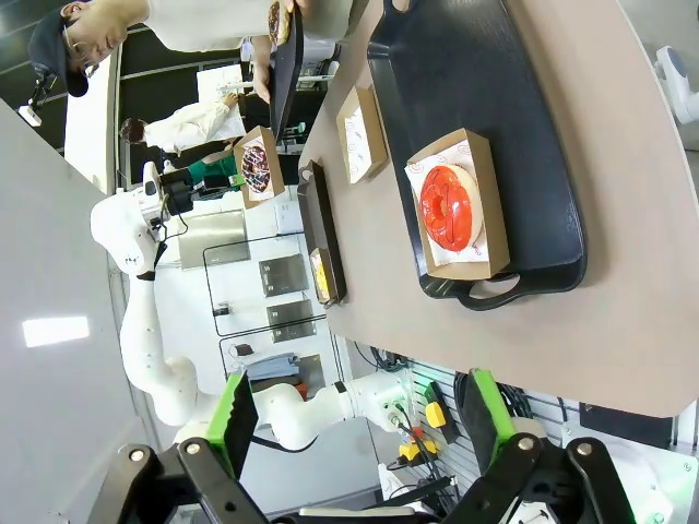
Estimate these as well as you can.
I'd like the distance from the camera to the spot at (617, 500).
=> 0.06 meters
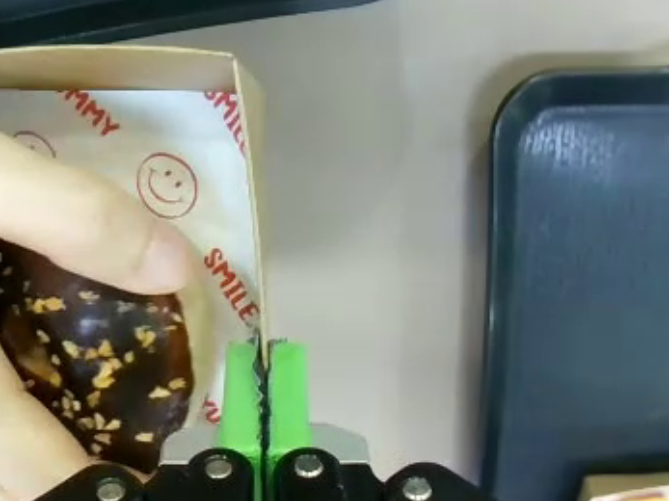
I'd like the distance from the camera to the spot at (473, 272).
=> 0.34 meters
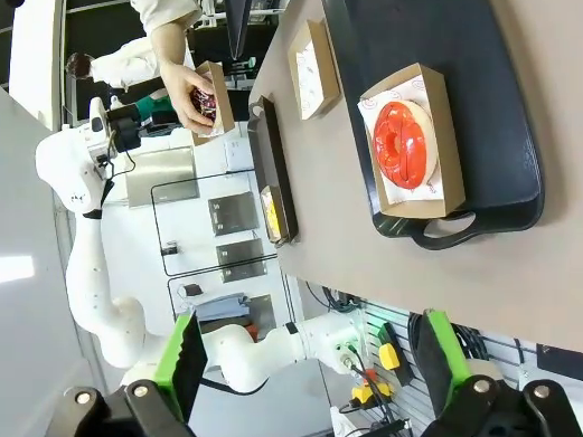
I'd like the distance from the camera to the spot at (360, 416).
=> 1.09 meters
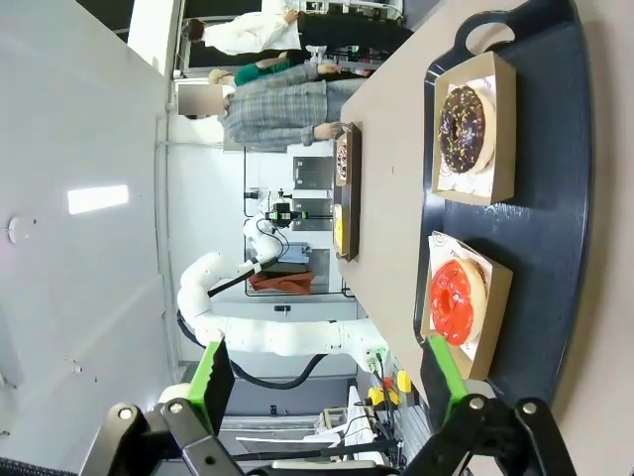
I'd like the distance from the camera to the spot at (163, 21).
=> 3.38 meters
